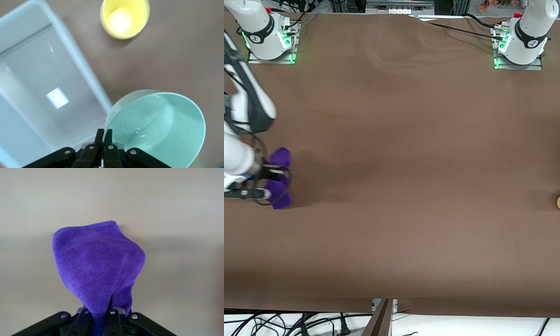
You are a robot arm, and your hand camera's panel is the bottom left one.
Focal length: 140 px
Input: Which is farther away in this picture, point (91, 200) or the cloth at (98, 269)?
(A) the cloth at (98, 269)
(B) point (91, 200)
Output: (B) point (91, 200)
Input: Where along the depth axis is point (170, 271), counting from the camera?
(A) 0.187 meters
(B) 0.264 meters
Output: (B) 0.264 meters
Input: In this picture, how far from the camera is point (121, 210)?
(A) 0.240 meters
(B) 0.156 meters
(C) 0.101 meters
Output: (A) 0.240 meters
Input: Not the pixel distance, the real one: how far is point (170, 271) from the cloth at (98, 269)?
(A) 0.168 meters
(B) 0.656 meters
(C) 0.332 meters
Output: (A) 0.168 meters
